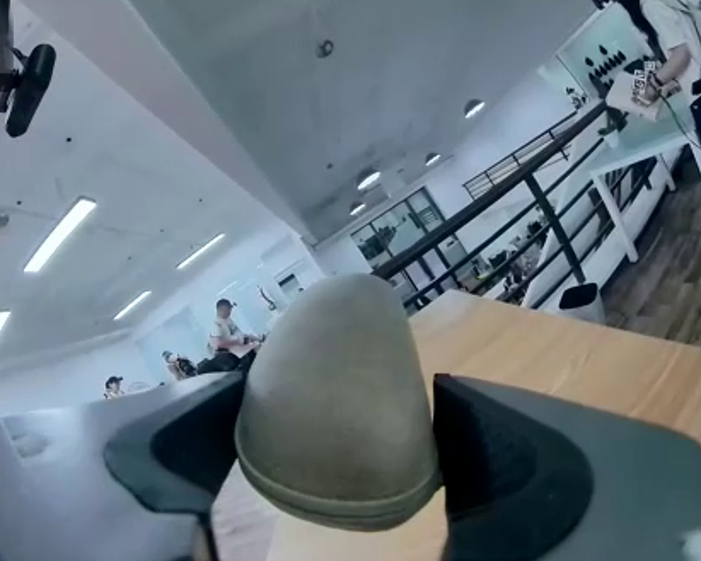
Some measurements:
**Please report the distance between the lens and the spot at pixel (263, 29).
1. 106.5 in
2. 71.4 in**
2.

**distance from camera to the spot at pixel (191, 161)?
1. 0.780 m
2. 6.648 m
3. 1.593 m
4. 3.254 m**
4.

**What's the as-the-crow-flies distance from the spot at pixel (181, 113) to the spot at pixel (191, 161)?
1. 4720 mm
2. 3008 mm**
2.

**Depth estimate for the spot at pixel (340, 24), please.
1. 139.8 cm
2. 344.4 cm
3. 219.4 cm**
3.

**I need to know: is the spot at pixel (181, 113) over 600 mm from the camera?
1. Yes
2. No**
1.

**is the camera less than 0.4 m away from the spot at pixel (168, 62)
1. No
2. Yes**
1.

